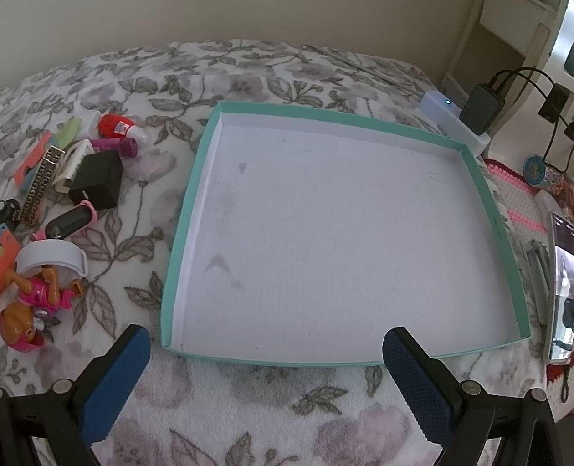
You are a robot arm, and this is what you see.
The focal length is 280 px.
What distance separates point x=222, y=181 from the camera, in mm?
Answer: Point x=222, y=181 sits about 237 mm away.
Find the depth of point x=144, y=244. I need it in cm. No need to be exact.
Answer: About 20 cm from the camera.
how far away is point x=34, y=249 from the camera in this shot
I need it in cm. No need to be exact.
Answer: That's 14 cm.
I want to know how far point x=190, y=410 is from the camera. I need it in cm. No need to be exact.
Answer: Roughly 14 cm from the viewpoint.
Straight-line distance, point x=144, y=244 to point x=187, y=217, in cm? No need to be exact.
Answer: About 5 cm apart.
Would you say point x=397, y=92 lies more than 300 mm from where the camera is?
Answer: yes
